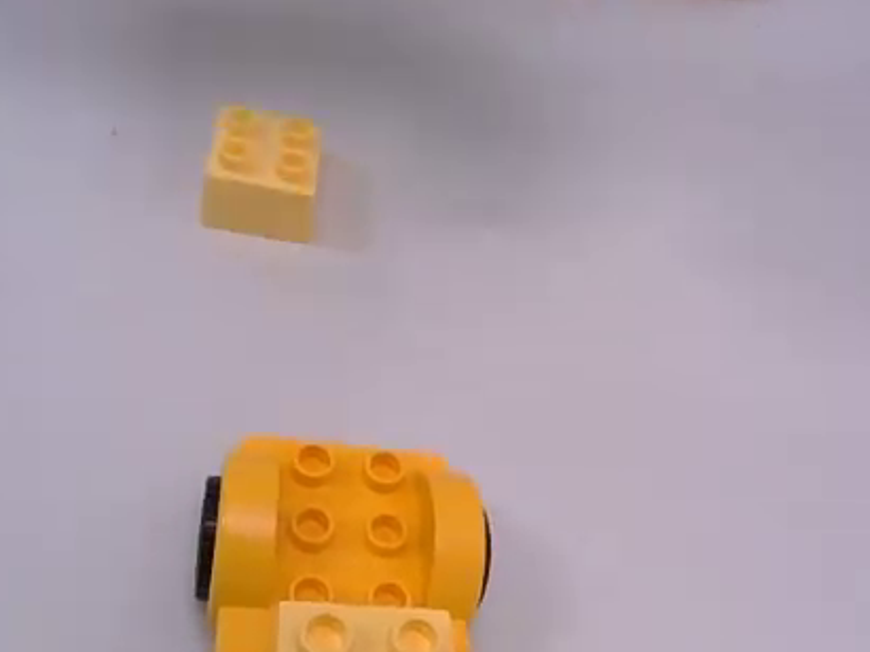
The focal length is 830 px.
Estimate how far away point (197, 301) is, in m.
0.233
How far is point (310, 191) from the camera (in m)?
0.243
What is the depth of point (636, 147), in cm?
33.4
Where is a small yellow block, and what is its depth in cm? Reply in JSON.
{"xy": [261, 168], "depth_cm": 24.2}
